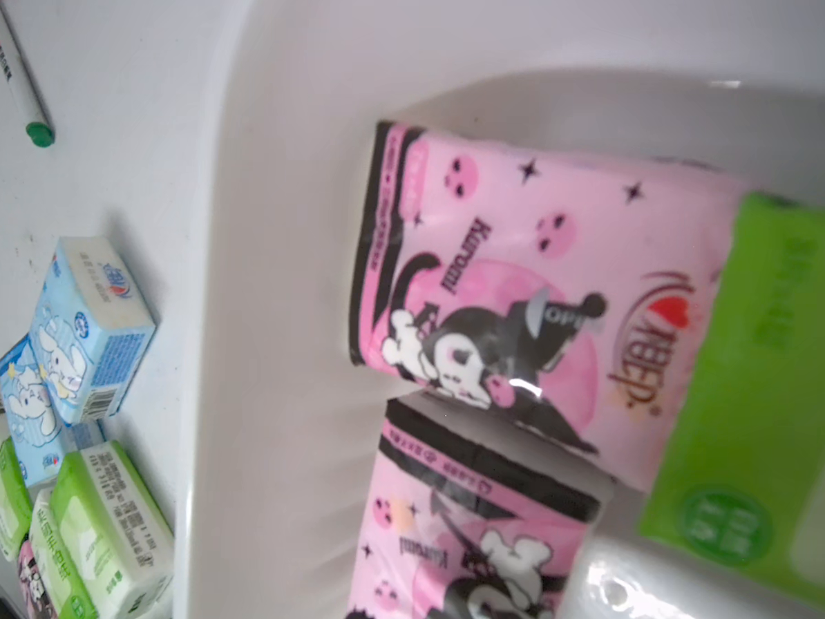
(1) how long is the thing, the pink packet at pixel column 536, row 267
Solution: Somewhere around 2.6 inches.
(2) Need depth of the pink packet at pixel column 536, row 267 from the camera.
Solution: The camera is 3.3 inches from the pink packet at pixel column 536, row 267.
